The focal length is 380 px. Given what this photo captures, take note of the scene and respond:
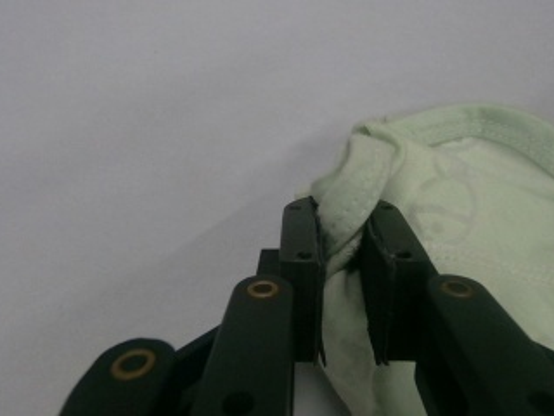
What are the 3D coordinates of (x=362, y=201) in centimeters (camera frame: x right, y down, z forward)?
(2.0, -0.1, 8.7)

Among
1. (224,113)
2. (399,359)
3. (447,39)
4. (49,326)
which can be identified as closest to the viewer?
(399,359)

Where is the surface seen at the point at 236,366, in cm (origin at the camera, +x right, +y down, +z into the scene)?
(-0.6, 2.2, 5.2)

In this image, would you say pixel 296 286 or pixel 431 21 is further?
pixel 431 21

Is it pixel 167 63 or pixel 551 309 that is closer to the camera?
pixel 551 309

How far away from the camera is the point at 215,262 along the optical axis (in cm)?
10.9

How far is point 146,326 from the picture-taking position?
101mm

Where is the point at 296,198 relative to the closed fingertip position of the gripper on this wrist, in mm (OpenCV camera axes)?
(-10, -10, 3)

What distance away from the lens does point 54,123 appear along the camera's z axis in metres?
0.126

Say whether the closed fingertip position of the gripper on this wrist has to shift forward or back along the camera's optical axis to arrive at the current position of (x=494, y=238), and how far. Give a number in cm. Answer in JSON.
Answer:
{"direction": "back", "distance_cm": 2.2}

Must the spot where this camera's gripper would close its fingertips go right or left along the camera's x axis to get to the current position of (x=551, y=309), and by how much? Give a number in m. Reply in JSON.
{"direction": "right", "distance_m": 0.047}

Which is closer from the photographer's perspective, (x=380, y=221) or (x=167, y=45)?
(x=380, y=221)

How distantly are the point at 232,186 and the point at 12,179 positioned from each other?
0.214 ft

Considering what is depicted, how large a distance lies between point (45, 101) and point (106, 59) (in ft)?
0.083

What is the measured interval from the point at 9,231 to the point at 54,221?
1.2 centimetres

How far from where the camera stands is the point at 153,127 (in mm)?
128

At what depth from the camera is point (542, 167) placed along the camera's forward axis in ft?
0.371

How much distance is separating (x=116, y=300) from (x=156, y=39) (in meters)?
0.098

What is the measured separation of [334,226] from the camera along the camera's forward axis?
8.8 cm

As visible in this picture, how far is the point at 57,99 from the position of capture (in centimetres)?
13.0

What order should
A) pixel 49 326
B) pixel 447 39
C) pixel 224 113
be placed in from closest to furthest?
pixel 49 326 < pixel 224 113 < pixel 447 39

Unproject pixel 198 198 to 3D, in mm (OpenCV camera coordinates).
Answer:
(-24, -3, 118)

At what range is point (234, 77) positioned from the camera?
5.48 inches

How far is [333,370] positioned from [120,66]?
124 mm

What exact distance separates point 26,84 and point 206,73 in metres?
0.060

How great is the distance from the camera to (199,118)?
5.13 inches

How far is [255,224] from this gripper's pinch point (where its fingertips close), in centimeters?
2.3
